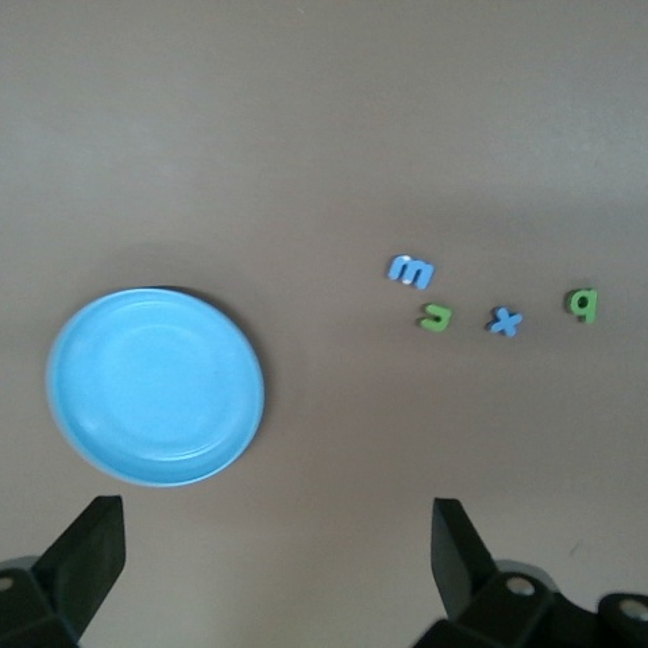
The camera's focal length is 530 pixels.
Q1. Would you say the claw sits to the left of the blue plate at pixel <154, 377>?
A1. No

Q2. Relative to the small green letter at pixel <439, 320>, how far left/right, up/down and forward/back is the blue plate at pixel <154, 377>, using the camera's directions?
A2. 0.272 m to the left, then 0.055 m down, then 0.013 m forward

